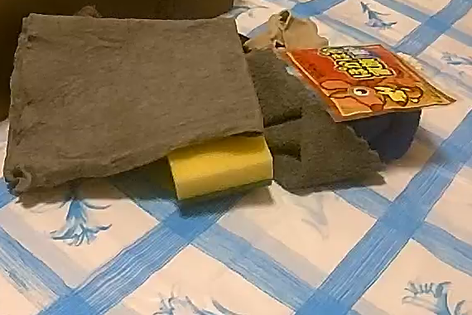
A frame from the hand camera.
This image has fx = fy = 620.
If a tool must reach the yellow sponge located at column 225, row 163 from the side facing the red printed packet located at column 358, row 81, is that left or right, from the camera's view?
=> right
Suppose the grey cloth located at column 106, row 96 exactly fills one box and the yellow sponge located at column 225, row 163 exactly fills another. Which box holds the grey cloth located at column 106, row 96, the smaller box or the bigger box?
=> the bigger box
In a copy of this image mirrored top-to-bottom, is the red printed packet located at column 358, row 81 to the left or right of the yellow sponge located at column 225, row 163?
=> right
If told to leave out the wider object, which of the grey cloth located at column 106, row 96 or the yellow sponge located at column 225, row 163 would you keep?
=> the yellow sponge
